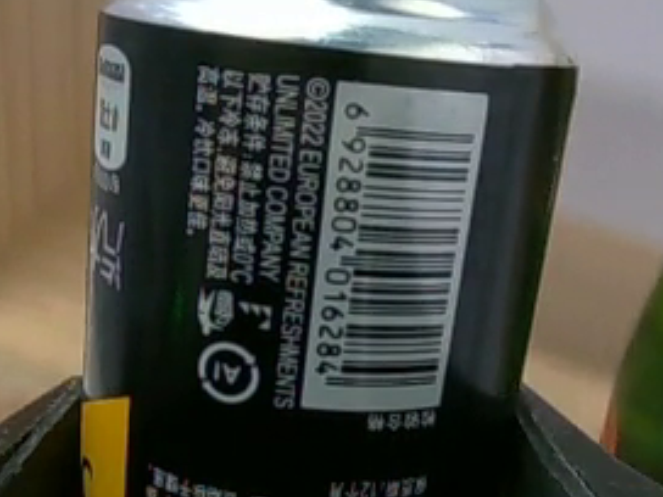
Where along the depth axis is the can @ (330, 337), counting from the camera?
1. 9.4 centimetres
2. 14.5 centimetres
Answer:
1. 9.4 centimetres
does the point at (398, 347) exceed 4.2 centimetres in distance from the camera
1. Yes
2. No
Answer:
1. Yes
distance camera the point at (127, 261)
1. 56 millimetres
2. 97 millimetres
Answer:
2. 97 millimetres
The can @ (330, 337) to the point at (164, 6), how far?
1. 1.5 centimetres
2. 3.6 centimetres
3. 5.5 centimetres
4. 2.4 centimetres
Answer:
2. 3.6 centimetres
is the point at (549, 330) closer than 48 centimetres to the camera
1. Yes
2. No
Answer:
1. Yes
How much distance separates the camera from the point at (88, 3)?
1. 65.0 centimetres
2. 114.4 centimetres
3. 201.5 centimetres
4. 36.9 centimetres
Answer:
4. 36.9 centimetres
